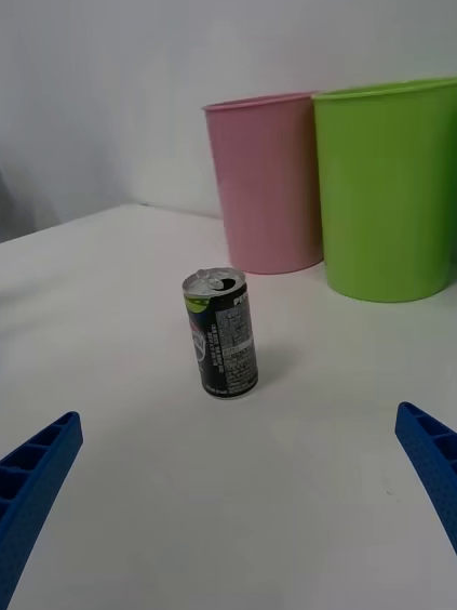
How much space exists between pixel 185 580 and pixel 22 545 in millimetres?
173

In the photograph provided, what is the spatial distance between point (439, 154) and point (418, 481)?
300 mm

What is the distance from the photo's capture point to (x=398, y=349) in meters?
0.399

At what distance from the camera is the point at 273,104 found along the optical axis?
0.479 metres

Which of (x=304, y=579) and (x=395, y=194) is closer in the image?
(x=304, y=579)

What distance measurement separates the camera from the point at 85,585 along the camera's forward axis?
244 millimetres

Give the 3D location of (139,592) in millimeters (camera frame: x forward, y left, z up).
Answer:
(237, 49, -160)

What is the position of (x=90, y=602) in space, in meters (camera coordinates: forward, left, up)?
(0.235, 0.076, -0.165)

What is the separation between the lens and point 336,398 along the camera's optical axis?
1.155ft

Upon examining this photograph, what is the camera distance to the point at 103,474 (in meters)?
0.315

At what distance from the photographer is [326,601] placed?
0.218 meters

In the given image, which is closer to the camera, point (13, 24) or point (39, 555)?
point (39, 555)

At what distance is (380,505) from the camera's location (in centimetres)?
26.1

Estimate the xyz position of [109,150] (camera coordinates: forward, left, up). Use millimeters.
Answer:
(1020, 286, 371)

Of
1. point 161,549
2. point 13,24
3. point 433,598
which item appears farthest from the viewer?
point 13,24

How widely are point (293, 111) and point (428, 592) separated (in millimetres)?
459

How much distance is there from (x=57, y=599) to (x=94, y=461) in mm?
100

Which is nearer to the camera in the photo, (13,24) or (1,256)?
(1,256)

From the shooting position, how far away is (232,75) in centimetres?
67.4

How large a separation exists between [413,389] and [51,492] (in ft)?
1.006

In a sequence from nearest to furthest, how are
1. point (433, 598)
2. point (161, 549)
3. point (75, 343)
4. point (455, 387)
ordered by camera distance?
point (433, 598), point (161, 549), point (455, 387), point (75, 343)

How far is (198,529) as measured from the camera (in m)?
0.265

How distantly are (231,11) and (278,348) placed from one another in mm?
523
